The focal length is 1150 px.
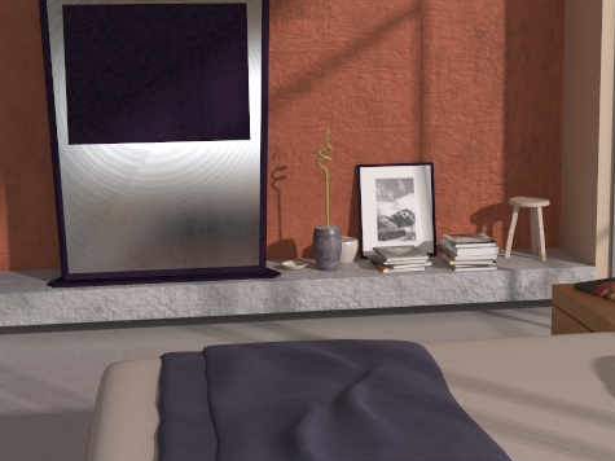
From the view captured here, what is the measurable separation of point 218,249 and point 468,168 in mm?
1640

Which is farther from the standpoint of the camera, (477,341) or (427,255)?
(427,255)

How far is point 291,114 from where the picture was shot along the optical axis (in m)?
6.66

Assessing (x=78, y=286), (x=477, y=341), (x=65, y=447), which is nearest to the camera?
(x=477, y=341)

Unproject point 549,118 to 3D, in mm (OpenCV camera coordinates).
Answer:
(1459, -675, 6874)

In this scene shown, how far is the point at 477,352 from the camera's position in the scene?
3.83 meters

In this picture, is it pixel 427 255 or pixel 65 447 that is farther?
pixel 427 255

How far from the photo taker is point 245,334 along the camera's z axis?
244 inches

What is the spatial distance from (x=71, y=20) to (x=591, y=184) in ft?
9.84

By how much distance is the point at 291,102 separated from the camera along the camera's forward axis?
6.65m

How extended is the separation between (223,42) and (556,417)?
3.49 meters

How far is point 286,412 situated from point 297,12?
3.80 m

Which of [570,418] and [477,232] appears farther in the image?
[477,232]

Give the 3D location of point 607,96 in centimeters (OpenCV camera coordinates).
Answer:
(166, -74, 629)

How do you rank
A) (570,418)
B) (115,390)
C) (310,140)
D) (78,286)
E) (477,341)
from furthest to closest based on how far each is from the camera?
(310,140) > (78,286) > (477,341) > (115,390) > (570,418)

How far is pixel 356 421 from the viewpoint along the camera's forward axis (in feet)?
10.0

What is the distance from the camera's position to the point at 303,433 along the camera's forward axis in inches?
115

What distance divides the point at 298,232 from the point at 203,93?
1.10 metres

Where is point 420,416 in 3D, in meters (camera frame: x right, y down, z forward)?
(0.31, 0.51, 3.16)

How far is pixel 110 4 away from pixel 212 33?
0.55m

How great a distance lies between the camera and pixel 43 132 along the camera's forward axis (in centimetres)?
649

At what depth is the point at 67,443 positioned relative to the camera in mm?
4654

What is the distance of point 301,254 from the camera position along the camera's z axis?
6814 millimetres
